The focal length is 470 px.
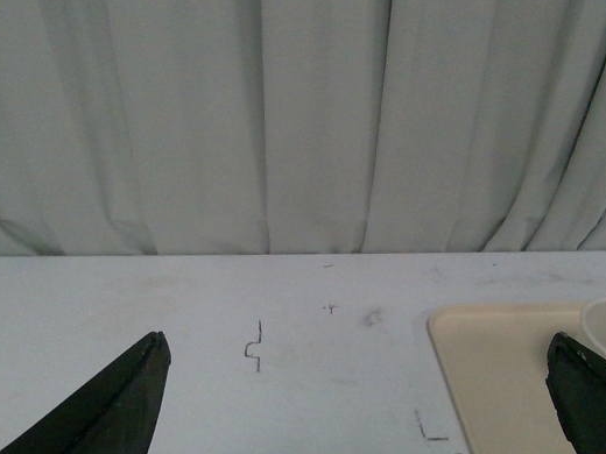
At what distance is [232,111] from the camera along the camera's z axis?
0.477 metres

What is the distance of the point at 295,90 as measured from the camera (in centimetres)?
46.0

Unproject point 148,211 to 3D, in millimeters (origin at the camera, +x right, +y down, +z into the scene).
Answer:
(-180, -18, 542)

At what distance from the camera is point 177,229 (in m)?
0.564

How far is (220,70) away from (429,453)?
38.5 cm

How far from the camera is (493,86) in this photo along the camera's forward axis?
481mm

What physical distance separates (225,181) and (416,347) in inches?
10.65

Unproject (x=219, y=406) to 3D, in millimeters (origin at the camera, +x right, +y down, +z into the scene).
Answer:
(-71, 154, 393)

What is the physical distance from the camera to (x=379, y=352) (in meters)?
0.451

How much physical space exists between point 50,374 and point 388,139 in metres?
0.403

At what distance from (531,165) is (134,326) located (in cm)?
46.9

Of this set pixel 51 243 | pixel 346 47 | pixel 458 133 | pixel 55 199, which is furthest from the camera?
pixel 51 243

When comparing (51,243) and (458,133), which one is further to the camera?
(51,243)

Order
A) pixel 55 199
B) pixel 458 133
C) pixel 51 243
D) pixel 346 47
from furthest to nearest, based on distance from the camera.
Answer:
pixel 51 243, pixel 55 199, pixel 458 133, pixel 346 47

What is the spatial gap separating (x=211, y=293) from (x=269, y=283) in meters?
0.069

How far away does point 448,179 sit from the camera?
529 mm

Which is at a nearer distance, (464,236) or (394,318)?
(394,318)

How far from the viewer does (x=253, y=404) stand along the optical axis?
39.5 cm

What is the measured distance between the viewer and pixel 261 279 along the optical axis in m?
0.557

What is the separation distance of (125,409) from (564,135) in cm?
54.4

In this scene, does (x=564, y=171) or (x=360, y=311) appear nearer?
(x=360, y=311)

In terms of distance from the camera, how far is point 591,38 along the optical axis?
441 mm

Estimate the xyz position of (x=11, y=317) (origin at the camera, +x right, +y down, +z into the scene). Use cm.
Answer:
(-31.5, 9.8, 49.8)
